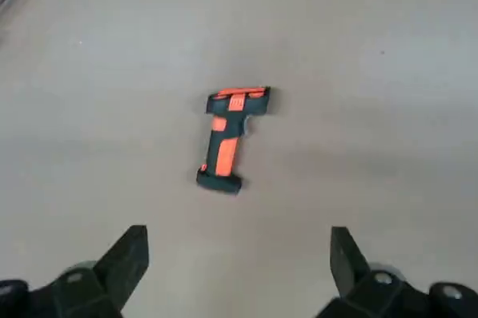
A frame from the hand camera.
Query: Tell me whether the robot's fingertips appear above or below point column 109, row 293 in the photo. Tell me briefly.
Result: In the photo, the robot's fingertips are above point column 109, row 293.
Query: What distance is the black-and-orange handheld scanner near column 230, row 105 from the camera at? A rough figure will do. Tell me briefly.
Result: Approximately 49 cm.
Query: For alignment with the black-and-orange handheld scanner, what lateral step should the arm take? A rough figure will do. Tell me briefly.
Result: 4 cm left, roughly.
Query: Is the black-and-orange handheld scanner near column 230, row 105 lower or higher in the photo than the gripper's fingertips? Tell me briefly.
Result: In the photo, the black-and-orange handheld scanner near column 230, row 105 appears higher than the gripper's fingertips.
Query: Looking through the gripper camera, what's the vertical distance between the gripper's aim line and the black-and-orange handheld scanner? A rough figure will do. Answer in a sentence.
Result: Go 5 cm up.
